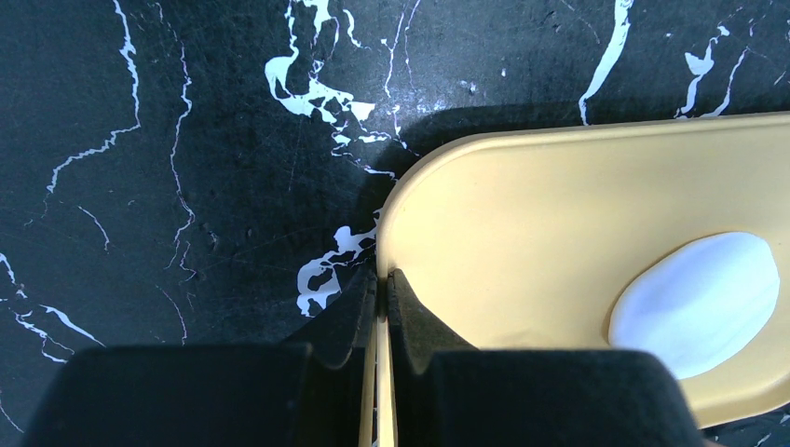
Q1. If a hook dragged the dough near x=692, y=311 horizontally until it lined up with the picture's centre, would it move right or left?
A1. left

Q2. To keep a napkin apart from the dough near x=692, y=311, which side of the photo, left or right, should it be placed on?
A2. left

